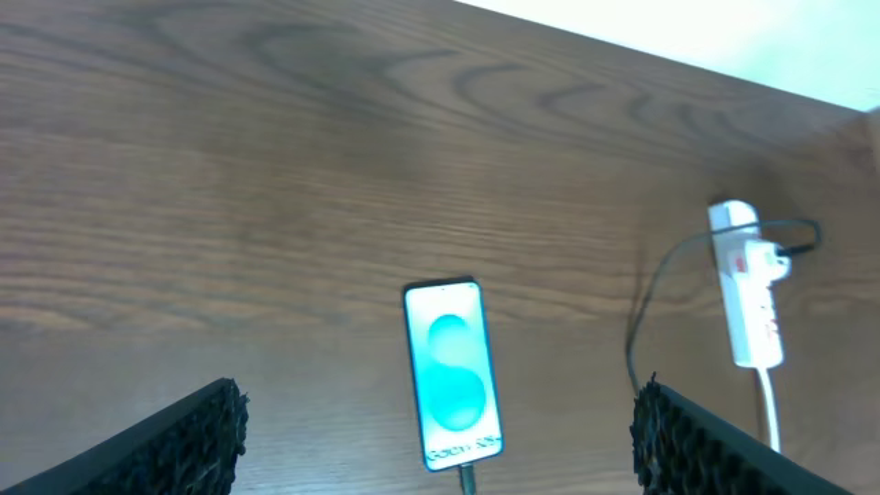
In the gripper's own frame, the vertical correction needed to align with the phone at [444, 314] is 16 centimetres down.
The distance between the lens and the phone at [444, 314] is 41 centimetres.
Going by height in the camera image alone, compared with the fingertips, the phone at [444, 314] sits higher.
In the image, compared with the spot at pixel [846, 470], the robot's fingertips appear higher.
